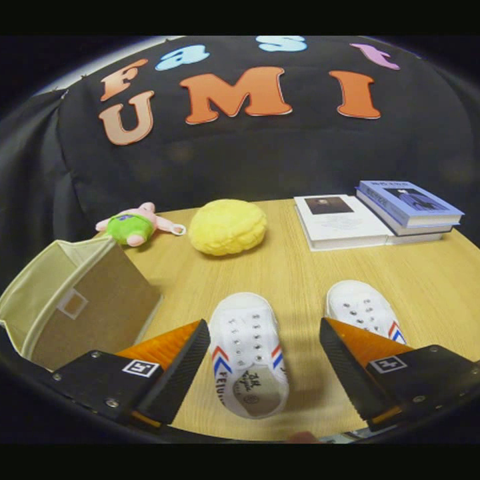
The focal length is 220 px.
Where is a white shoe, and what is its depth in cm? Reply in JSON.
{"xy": [356, 304], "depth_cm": 23.0}
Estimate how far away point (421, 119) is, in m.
0.529
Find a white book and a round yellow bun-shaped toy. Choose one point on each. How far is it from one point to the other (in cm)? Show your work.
White book: at (341, 225), depth ≈ 43.5 cm
Round yellow bun-shaped toy: at (226, 231), depth ≈ 37.7 cm
Offset across the image ≈ 23.0 cm
Depth offset = 43.5 - 37.7 = 5.8 cm
Straight-line distance = √(offset across the image² + depth offset²) = √(23.0² + 5.8²) = 23.7 cm
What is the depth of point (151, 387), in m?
0.062
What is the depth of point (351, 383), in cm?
8.1
